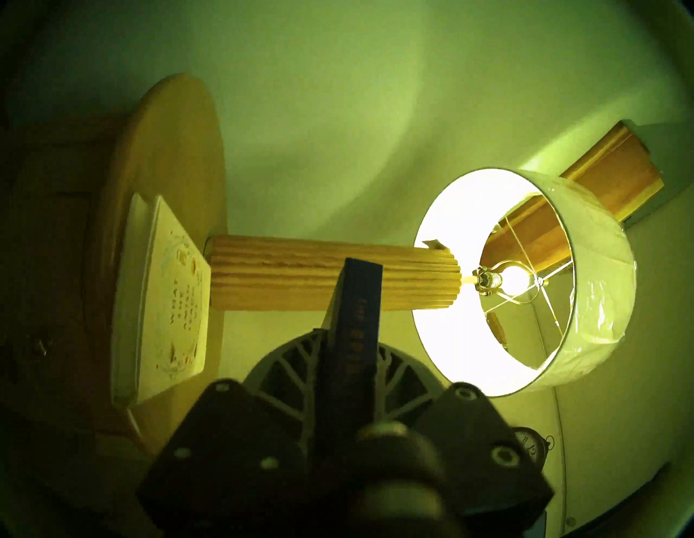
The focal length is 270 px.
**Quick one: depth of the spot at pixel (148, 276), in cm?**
15.0

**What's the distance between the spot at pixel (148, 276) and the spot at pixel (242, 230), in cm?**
80.5

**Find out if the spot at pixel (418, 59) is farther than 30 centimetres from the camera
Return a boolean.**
true

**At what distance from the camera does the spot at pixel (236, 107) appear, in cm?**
50.7

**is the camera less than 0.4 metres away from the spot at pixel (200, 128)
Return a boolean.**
true

